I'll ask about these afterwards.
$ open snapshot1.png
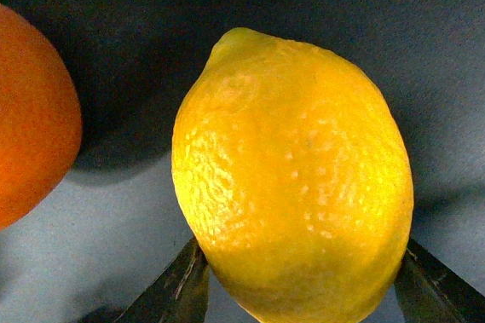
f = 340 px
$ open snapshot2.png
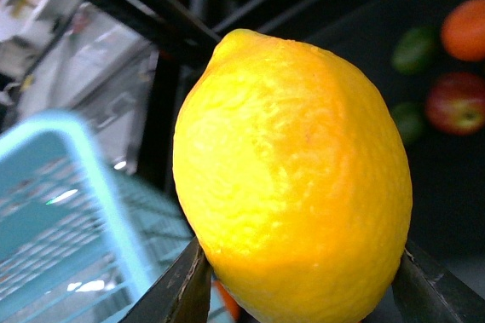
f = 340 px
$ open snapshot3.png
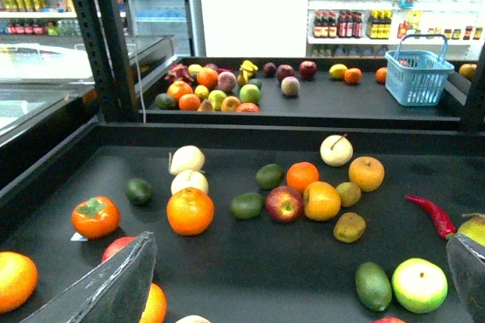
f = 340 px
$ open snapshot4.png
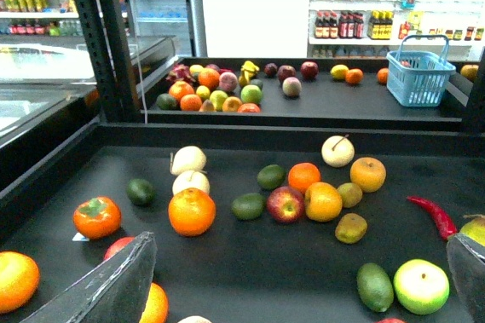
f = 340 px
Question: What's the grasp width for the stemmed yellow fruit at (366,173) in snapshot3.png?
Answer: The stemmed yellow fruit at (366,173) in snapshot3.png: about 0.086m.

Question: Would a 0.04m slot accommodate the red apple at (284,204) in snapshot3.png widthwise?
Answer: Nope

